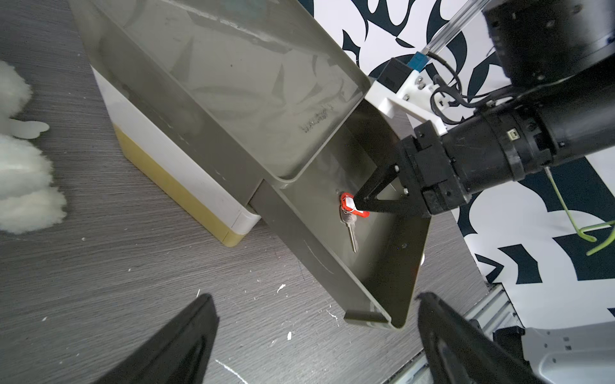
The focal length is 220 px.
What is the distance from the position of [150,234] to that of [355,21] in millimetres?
682

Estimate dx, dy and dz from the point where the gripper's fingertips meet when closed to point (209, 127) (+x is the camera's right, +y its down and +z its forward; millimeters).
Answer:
(-72, -88, 53)

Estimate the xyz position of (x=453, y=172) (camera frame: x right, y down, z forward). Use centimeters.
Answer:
(10.5, -0.9, 16.2)

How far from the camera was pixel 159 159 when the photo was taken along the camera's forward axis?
23.4cm

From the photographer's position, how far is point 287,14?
247 mm

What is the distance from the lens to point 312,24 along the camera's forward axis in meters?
0.262

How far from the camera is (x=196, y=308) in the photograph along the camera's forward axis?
0.280 ft

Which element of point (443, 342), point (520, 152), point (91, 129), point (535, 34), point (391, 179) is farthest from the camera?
point (91, 129)

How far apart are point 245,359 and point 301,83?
1.039 ft

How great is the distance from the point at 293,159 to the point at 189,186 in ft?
0.454

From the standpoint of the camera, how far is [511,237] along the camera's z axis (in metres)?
0.622

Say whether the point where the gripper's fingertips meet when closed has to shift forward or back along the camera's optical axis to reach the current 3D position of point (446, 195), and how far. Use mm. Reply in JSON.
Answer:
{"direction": "forward", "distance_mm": 66}

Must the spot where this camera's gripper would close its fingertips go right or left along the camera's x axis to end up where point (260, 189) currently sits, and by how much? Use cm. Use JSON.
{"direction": "left", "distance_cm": 4.1}

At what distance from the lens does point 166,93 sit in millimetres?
151

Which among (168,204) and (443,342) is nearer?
(443,342)

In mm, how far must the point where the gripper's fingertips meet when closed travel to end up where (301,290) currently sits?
270

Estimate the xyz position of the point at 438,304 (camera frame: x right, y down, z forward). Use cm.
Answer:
(4.7, 4.2, 8.1)

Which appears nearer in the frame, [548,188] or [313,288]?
[313,288]

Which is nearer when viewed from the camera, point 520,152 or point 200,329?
point 200,329

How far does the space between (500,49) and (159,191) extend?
38.5 centimetres

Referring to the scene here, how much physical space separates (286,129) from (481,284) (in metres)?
0.714

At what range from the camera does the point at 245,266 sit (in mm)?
314

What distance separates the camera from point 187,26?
169mm

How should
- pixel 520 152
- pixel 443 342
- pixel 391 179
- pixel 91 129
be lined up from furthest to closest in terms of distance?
pixel 91 129
pixel 391 179
pixel 520 152
pixel 443 342

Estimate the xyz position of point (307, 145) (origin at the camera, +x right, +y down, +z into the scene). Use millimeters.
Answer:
(-5, -32, 182)

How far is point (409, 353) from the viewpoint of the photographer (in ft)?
1.297

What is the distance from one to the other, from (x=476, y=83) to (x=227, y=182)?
816 millimetres
